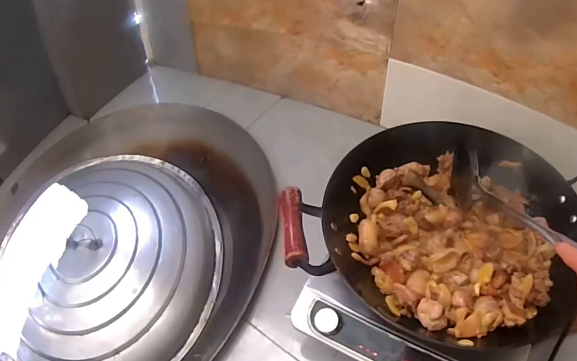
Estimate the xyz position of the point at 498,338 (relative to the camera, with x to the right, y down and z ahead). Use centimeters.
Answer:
(26.8, 20.3, 42.2)

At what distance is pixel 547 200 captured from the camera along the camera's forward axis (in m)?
0.528

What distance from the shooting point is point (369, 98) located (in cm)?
87.8

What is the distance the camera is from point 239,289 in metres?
0.788

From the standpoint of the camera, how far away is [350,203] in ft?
1.885

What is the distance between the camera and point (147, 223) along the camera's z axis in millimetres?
871

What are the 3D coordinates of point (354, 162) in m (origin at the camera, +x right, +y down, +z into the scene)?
(0.099, -0.027, 0.589)

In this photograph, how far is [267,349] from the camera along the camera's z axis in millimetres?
572

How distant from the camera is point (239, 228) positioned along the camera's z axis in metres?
0.881

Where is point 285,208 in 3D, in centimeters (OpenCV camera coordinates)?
(-0.3, 3.5, 49.6)

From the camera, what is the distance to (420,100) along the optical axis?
83.2 centimetres

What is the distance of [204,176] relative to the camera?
1.027 meters
